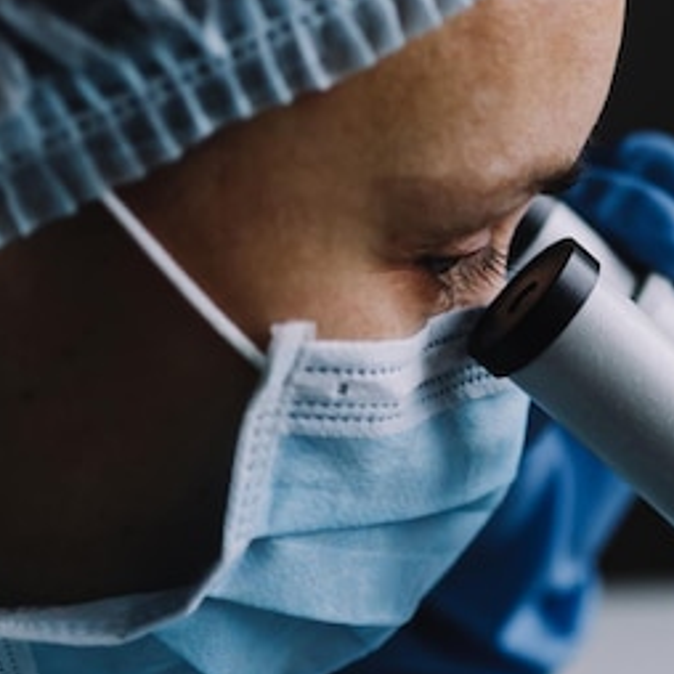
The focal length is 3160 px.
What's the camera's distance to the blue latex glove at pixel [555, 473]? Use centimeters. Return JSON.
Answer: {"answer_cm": 76.5}
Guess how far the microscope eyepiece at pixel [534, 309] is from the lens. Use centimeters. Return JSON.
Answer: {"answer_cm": 52.6}
